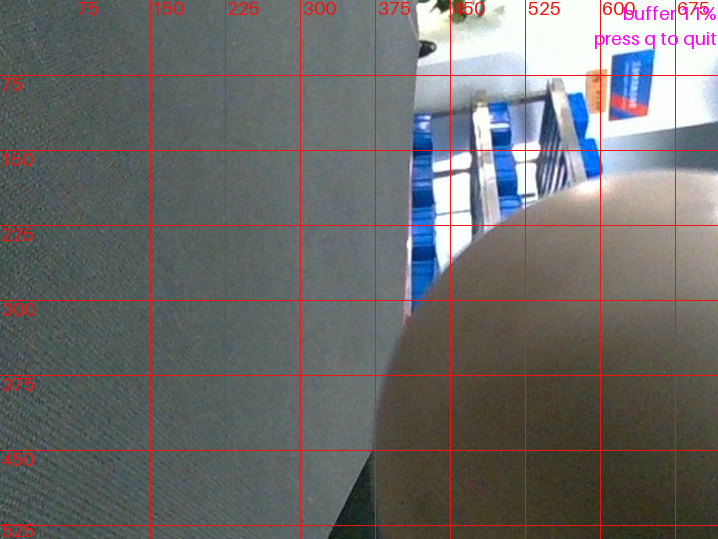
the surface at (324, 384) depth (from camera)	0.472 m
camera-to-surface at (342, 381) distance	0.525 m
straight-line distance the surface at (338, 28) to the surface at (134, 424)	0.529 m
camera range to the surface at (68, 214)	0.222 m
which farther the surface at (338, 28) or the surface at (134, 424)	the surface at (338, 28)
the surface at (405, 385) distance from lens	0.072 m
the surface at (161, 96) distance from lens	0.291 m
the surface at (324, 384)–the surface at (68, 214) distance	0.281 m
